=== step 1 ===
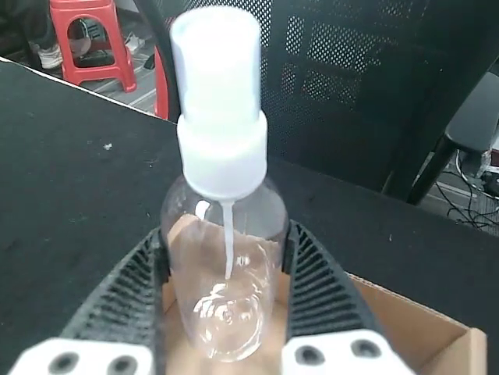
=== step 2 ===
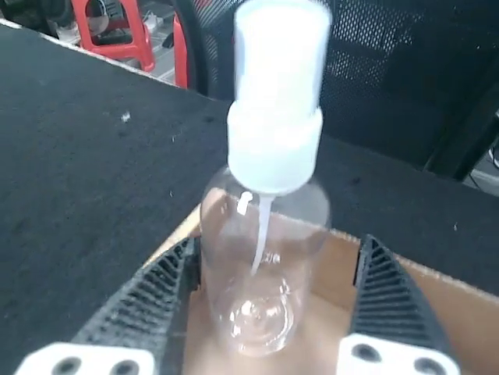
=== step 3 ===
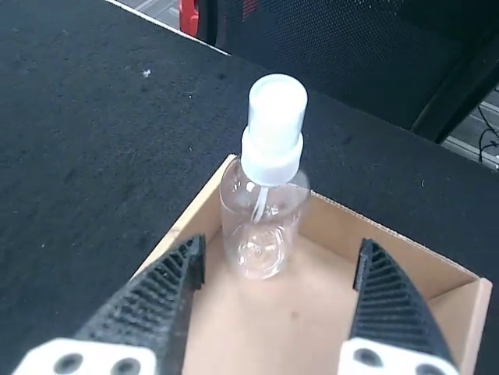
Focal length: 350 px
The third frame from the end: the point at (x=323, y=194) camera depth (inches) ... 11
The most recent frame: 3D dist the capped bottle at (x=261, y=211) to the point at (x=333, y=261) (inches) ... 4
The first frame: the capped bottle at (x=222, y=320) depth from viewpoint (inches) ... 5
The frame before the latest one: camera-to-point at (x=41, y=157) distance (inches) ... 9
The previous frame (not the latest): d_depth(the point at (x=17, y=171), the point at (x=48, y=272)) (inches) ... 2
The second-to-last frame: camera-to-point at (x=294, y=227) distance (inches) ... 4
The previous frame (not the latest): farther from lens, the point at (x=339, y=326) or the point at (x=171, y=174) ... point at (x=171, y=174)
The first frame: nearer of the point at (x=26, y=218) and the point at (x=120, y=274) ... point at (x=120, y=274)
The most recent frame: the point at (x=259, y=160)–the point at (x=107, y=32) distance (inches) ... 10
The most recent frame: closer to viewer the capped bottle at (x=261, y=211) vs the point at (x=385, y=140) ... capped bottle at (x=261, y=211)
